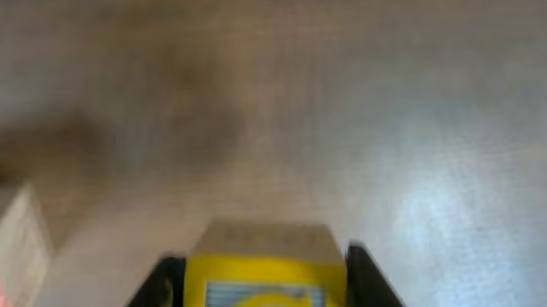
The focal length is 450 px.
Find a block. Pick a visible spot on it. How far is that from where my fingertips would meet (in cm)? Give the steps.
Where the fingertips would meet: pixel (247, 278), depth ~ 9.5 cm
Block: pixel (266, 277), depth ~ 8.2 cm
Forward = object depth - fingertip depth = 8.2 - 9.5 = -1.3 cm
Right of the fingertips ~ 0.4 cm
Down from the fingertips ~ -0.5 cm
Straight-line distance = sqrt(forward**2 + right**2 + down**2) = sqrt((-1.3)**2 + 0.4**2 + (-0.5)**2) = 1.4 cm
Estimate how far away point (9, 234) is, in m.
0.117
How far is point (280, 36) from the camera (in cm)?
12.0
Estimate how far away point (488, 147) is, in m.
0.139
